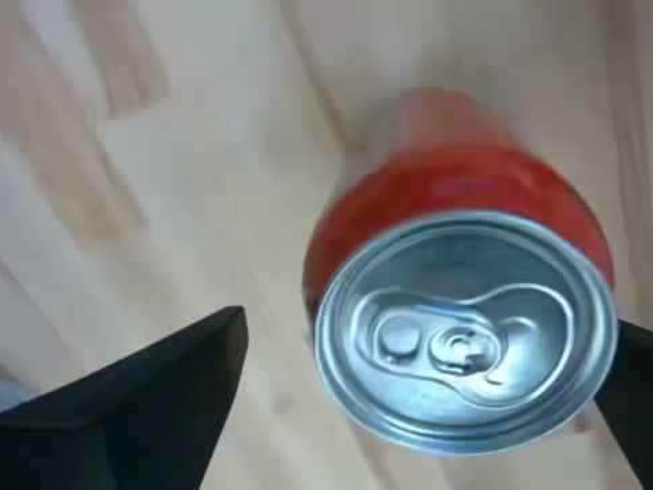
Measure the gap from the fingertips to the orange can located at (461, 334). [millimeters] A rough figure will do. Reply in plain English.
Distance from the fingertips to the orange can located at (461, 334): 32mm.

